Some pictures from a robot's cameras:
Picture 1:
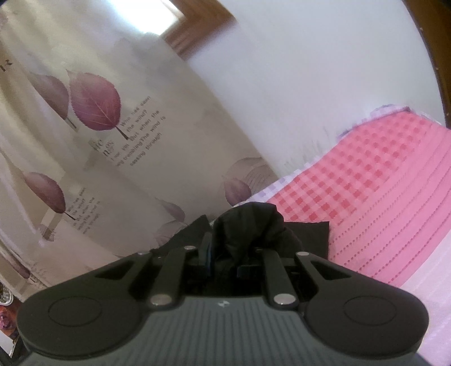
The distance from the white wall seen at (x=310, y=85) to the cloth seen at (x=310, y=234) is 295 millimeters.
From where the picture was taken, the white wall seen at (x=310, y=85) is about 362 millimeters away.
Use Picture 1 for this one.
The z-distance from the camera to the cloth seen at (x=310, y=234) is 270 millimeters.
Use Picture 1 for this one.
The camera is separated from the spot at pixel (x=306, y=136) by 415 millimeters.
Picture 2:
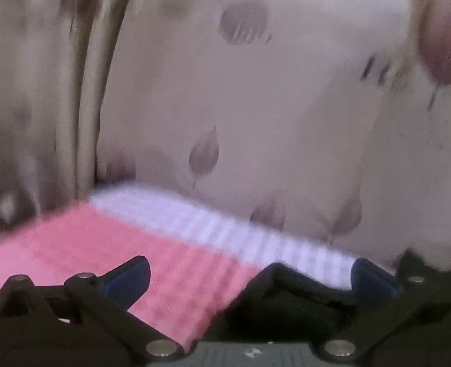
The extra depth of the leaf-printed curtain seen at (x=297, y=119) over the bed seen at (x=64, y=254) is 102 millimeters.
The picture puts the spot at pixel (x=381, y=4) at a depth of 332 millimeters.
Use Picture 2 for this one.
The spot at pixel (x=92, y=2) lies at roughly 418 millimeters from the camera.
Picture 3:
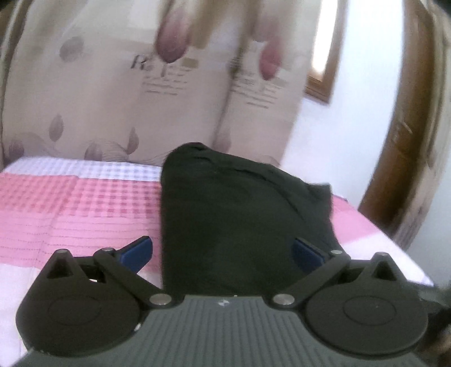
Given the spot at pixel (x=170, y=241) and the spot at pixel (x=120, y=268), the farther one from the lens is the spot at pixel (x=170, y=241).
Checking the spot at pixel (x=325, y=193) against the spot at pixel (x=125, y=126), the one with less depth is the spot at pixel (x=325, y=193).
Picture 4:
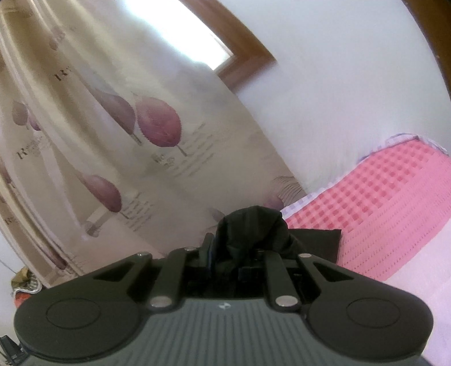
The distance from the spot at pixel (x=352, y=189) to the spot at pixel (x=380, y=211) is 113 millimeters.
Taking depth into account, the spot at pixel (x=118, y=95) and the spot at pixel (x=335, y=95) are 523 millimeters apart.
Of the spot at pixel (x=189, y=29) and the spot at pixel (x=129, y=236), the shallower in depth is the spot at pixel (x=189, y=29).
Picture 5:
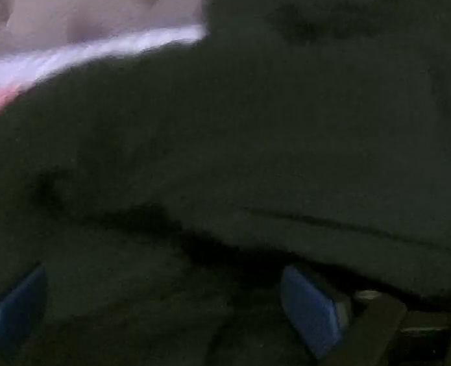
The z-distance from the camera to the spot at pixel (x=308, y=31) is 328 millimeters.
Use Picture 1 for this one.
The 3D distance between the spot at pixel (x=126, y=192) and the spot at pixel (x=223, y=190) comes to 229 millimeters.
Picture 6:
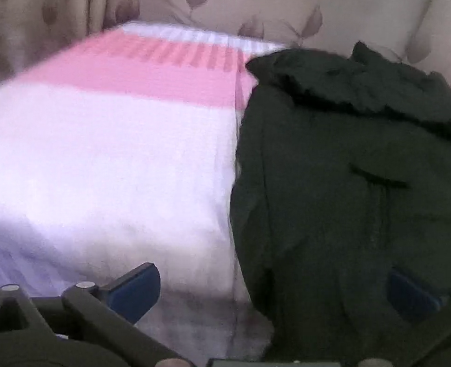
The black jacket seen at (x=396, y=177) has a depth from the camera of 273 millimeters.
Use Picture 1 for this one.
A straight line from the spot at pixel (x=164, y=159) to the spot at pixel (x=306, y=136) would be 300 millimeters long.
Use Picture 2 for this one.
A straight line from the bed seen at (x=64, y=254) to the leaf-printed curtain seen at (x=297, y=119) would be 374 millimeters long.
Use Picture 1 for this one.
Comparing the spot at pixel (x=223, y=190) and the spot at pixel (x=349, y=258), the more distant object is the spot at pixel (x=223, y=190).
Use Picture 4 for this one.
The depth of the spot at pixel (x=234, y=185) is 534 millimeters.
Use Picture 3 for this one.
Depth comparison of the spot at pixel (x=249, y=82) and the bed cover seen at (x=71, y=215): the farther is the spot at pixel (x=249, y=82).
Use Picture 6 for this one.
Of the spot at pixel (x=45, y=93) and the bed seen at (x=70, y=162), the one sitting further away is the spot at pixel (x=45, y=93).
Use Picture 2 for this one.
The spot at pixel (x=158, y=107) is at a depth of 493 millimeters.
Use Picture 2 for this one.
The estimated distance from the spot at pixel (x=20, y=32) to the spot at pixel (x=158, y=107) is 459 millimeters.
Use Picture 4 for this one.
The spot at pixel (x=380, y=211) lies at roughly 316 millimeters from the camera.
